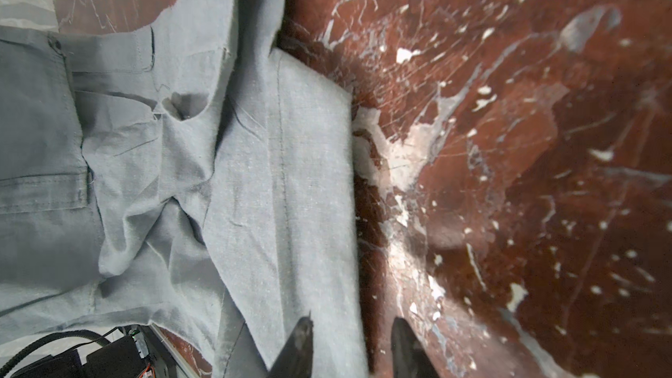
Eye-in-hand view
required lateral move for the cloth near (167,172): Left
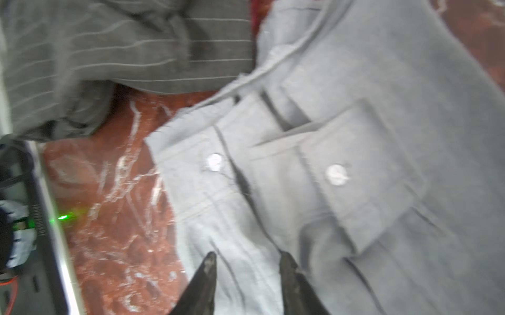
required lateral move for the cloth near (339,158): Right
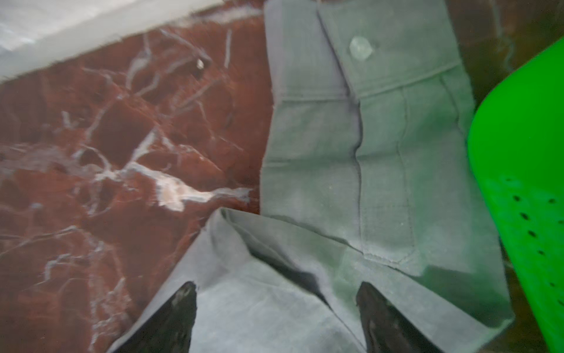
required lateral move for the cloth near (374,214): Right
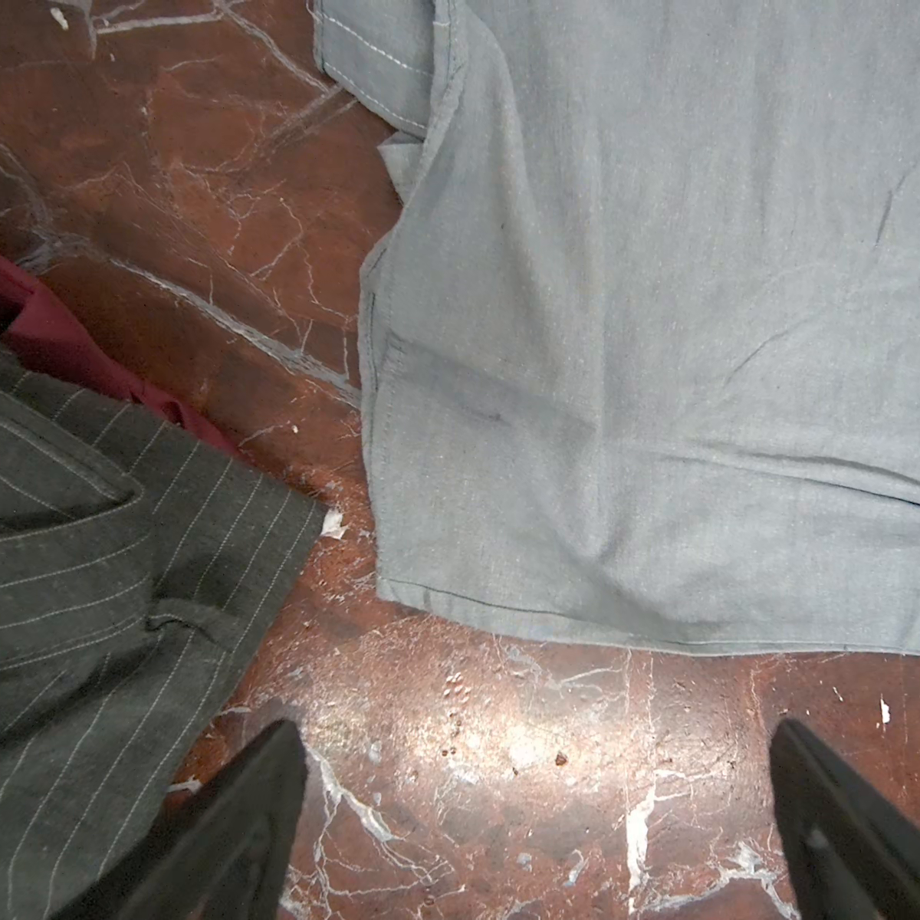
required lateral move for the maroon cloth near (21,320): Left
